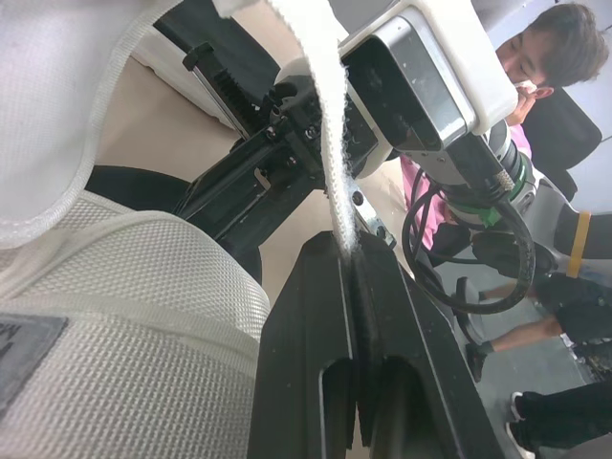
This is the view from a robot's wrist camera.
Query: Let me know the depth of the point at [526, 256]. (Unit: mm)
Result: 156
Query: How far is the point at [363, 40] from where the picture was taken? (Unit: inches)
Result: 4.1
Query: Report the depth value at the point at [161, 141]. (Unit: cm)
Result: 20.0
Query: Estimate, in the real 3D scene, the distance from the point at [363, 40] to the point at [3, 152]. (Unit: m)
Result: 0.089
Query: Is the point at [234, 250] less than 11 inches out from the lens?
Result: Yes
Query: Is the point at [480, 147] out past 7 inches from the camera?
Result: No
